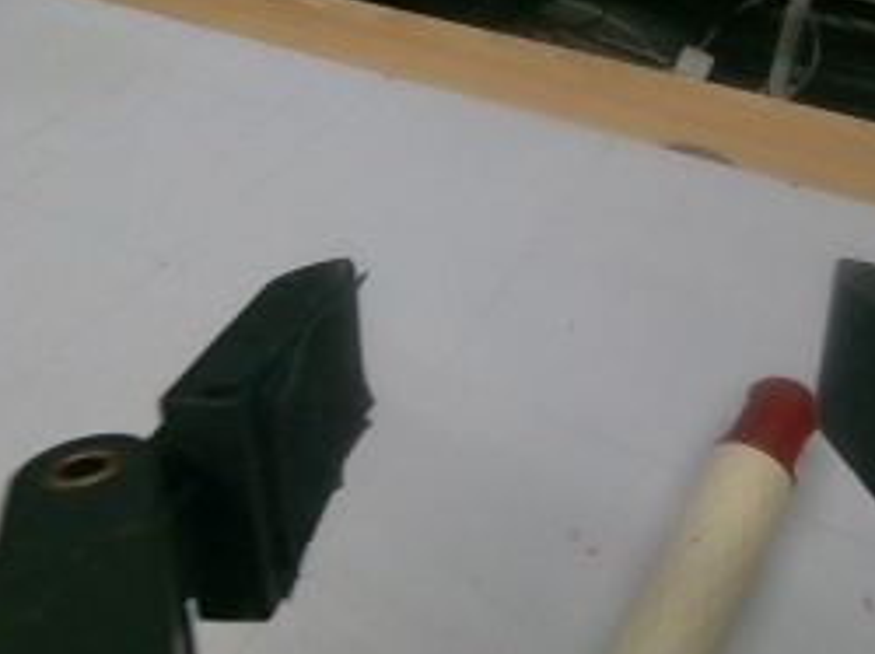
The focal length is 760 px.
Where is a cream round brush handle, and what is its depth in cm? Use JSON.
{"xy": [663, 652], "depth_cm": 16.8}
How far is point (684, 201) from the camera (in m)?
0.308
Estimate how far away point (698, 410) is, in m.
0.235
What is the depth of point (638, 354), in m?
0.251
